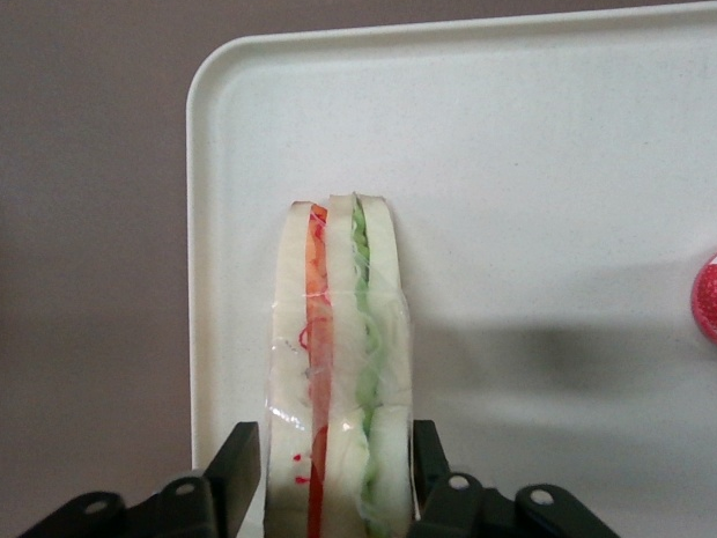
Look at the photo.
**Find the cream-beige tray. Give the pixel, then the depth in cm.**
column 545, row 164, 20 cm

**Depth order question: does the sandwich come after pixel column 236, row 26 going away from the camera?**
No.

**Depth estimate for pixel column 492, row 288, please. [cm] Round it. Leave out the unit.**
21

